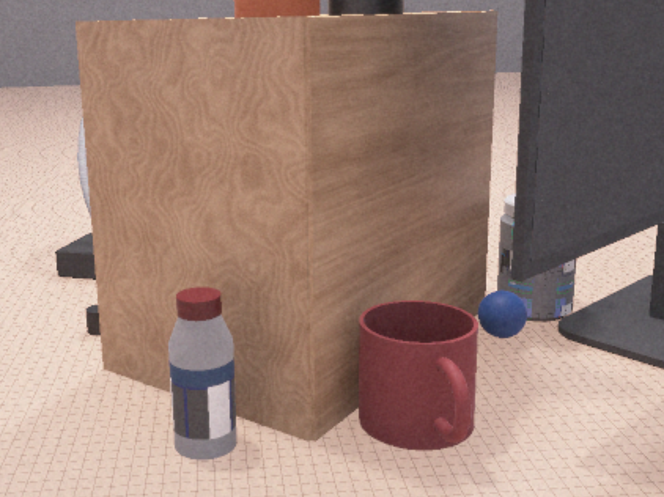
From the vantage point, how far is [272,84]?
0.50m

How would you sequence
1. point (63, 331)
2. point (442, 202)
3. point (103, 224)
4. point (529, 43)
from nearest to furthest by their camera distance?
1. point (529, 43)
2. point (103, 224)
3. point (442, 202)
4. point (63, 331)

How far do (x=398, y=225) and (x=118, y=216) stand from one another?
0.22m

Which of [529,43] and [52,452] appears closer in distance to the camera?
[529,43]

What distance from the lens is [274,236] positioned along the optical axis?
1.746 ft

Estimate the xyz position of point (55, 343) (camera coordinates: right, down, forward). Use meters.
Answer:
(-0.254, 0.088, 0.719)

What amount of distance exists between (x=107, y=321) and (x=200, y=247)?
134 mm

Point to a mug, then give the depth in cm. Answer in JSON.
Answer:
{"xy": [417, 373], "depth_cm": 53.6}

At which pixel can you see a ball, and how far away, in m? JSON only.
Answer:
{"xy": [502, 313], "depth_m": 0.714}

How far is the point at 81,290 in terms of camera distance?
0.86 m

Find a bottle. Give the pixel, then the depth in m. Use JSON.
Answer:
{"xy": [202, 376], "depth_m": 0.519}

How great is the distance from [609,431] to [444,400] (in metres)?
0.13

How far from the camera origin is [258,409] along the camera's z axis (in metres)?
0.58

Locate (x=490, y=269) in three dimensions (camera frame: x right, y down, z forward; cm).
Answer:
(18.0, 2.4, 92.7)

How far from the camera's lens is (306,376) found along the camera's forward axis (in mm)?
548

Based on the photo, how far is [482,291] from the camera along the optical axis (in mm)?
796

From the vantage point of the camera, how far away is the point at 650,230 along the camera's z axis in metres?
1.09

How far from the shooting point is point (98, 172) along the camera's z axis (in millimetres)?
612

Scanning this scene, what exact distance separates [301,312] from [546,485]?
0.614ft
